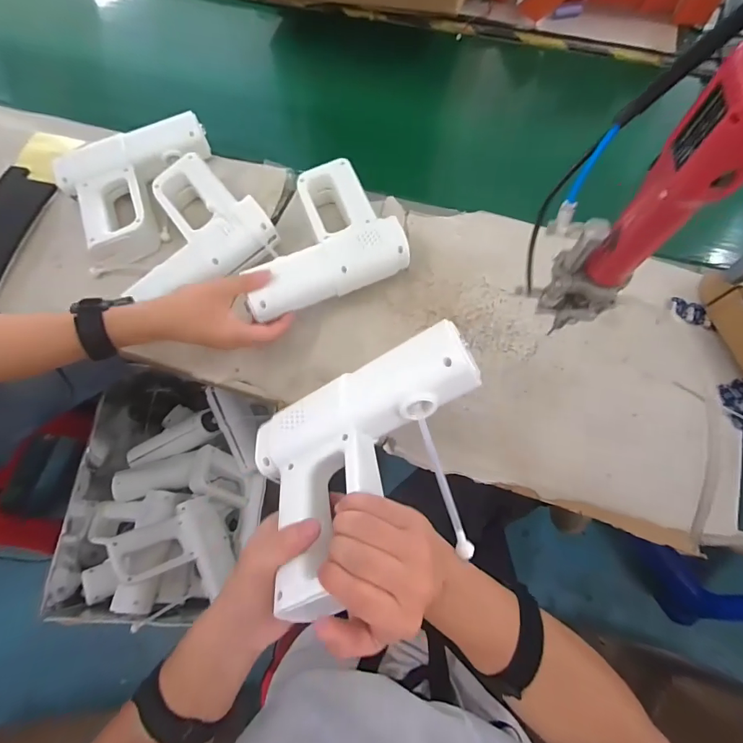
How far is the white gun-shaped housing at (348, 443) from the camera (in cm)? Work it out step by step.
Opposite edges: (449, 321), (278, 618)
Actual size ~ 29.0 cm
Size in the image = sqrt((449 - 278)**2 + (618 - 321)**2) = 343 px
Focal length ~ 420 px
Distance from the camera = focal length * actual size / size in the image = 420 * 29.0 / 343 = 35.5 cm
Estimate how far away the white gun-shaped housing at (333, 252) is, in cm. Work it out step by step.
Opposite edges: (246, 302), (407, 237)
Actual size ~ 22.3 cm
Size in the image = sqrt((407 - 246)**2 + (302 - 237)**2) = 174 px
Distance from the camera = focal length * actual size / size in the image = 420 * 22.3 / 174 = 53.8 cm
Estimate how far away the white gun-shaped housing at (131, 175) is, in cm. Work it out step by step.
Opposite edges: (56, 185), (206, 135)
Actual size ~ 22.3 cm
Size in the image = sqrt((206 - 56)**2 + (185 - 135)**2) = 158 px
Distance from the camera = focal length * actual size / size in the image = 420 * 22.3 / 158 = 59.3 cm
